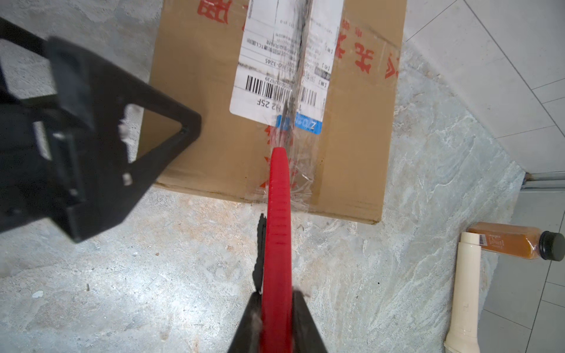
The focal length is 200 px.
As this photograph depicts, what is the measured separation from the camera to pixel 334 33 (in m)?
0.161

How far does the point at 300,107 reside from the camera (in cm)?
15.4

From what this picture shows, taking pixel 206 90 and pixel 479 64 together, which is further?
pixel 479 64

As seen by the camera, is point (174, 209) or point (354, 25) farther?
point (174, 209)

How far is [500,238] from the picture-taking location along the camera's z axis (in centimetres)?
35.7

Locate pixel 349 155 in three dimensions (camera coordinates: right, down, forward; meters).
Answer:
(0.066, -0.028, 0.169)

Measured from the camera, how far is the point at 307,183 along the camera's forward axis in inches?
6.22

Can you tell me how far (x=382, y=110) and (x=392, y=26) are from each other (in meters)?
0.073

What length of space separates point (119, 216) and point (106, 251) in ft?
0.623

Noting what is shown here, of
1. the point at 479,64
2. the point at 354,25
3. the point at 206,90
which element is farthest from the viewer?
the point at 479,64

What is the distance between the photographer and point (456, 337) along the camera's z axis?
1.184ft

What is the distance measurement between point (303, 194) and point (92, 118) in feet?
0.419

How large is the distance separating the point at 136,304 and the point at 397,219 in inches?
16.19

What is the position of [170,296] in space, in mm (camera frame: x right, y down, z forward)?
(-127, 123, 249)

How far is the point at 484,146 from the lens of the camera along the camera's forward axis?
1.396 feet

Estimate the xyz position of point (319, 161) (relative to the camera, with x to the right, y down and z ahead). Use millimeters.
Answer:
(38, -22, 158)

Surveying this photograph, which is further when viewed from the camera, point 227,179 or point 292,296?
point 227,179

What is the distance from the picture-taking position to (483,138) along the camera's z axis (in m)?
0.425

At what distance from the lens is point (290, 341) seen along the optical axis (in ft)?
0.222

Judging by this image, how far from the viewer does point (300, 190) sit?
0.157 meters

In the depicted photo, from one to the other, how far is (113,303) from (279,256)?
0.852 ft

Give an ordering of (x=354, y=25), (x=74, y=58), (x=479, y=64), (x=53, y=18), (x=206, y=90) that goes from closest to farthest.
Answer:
1. (x=74, y=58)
2. (x=206, y=90)
3. (x=354, y=25)
4. (x=53, y=18)
5. (x=479, y=64)

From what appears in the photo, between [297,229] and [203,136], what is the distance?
20.3 cm
